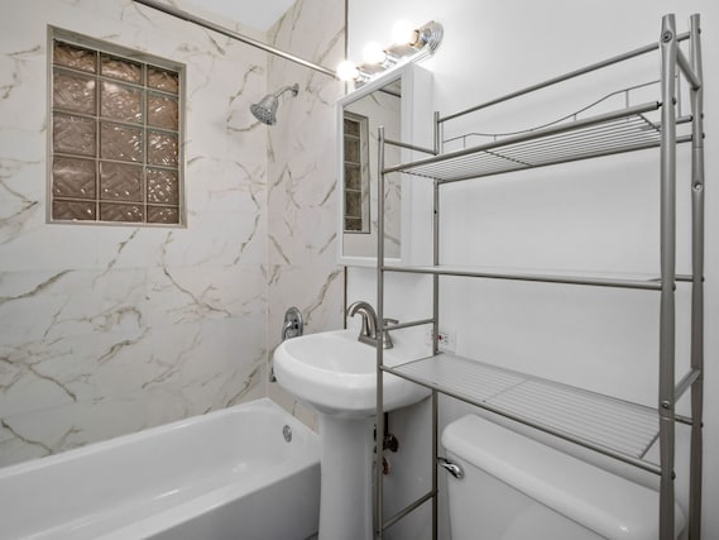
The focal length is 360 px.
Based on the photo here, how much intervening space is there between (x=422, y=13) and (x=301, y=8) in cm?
90

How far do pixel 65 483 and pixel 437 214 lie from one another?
6.25ft

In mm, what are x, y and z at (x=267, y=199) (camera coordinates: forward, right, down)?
(2141, -555, -424)

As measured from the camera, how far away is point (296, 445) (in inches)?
68.3

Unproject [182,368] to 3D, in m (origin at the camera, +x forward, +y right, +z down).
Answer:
(1.86, -0.93, 0.52)

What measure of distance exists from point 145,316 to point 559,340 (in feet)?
5.79

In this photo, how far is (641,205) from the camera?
0.81 m

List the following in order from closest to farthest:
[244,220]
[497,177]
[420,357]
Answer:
[497,177] → [420,357] → [244,220]

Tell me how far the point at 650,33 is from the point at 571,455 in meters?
0.96

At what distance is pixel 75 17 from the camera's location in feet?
5.09

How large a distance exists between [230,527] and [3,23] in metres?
2.15

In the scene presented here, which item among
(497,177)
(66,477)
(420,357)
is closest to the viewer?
(497,177)

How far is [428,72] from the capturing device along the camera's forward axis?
48.0 inches

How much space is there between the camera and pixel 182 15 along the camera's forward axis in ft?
3.90

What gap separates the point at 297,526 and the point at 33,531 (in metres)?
1.08

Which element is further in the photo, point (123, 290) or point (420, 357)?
point (123, 290)

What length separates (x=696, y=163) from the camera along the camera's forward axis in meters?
0.72

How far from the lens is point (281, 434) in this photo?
188cm

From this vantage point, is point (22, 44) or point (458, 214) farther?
point (22, 44)

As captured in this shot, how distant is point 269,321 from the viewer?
2.14 metres

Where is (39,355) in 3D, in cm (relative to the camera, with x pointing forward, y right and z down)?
(152, -140, 37)

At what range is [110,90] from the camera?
5.65ft
